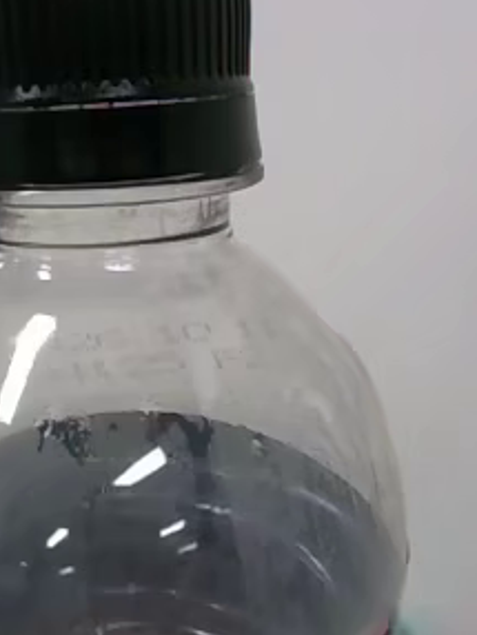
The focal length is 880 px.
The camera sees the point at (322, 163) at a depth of 460 mm.
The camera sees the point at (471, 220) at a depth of 408 mm.
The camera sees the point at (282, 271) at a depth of 486 mm.
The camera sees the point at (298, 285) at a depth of 480 mm.
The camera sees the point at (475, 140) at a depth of 403 mm.
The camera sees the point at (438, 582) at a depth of 440 mm.
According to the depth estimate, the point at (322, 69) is 454 mm from the camera.
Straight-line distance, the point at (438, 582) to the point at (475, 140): 210 mm.
